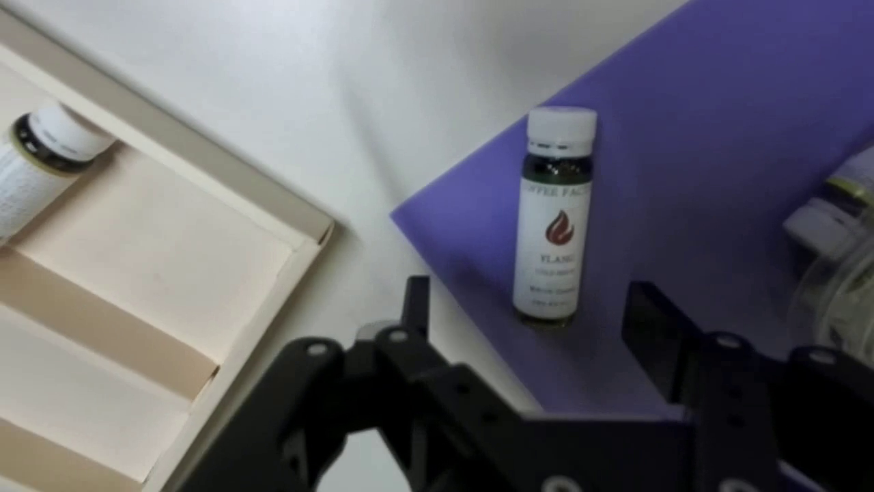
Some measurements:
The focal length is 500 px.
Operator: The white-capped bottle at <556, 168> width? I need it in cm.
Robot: The real-world width of the white-capped bottle at <556, 168> is close to 2.5 centimeters.
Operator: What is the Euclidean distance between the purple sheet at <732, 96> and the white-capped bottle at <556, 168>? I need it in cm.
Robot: The distance separating the purple sheet at <732, 96> and the white-capped bottle at <556, 168> is roughly 6.5 centimeters.
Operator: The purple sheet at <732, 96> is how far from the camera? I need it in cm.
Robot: The estimated depth of the purple sheet at <732, 96> from the camera is 17.1 centimeters.
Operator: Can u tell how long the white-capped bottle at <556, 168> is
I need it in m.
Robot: Lengthwise, the white-capped bottle at <556, 168> comes in at around 0.084 meters.
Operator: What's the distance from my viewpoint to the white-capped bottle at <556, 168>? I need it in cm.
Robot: The depth of the white-capped bottle at <556, 168> is 17.2 centimeters.
